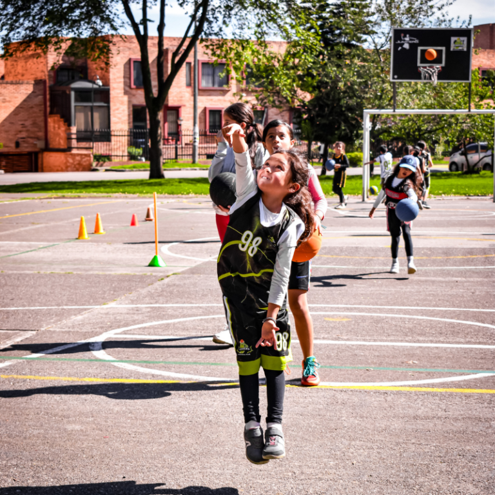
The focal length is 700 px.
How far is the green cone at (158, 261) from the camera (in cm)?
1109.4
